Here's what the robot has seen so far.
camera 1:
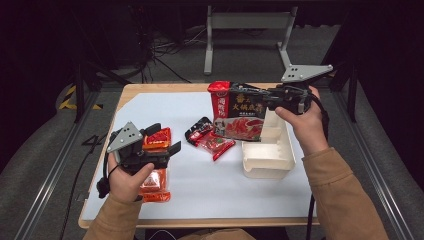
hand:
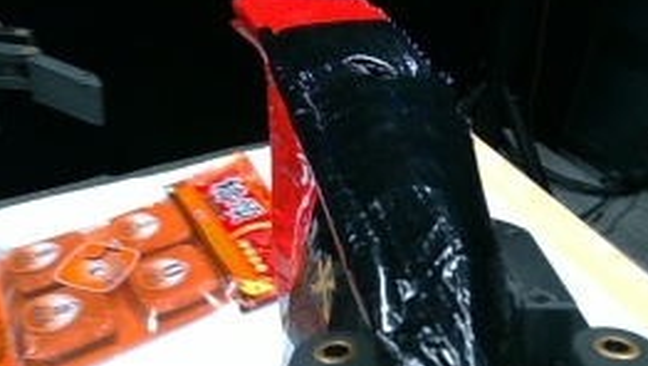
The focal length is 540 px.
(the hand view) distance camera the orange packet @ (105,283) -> 0.439 m
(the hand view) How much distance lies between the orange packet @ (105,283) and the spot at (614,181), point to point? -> 1.590 m
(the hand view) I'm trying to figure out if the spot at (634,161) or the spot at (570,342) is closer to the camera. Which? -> the spot at (570,342)
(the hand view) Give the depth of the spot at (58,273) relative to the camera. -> 0.446 m
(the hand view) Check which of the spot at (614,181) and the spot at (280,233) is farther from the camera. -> the spot at (614,181)
